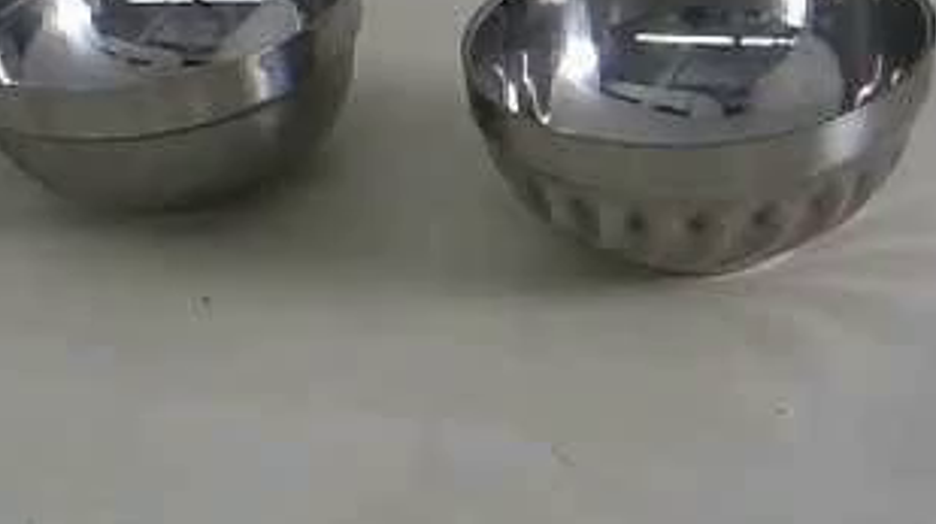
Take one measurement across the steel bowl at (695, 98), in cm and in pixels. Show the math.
Real span: about 12.5 cm
Edge pixels: (471, 102), (922, 102)
Span in the image = 922 - 471 = 451 px
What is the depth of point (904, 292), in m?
0.44
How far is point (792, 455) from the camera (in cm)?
38.5
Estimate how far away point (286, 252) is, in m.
0.48
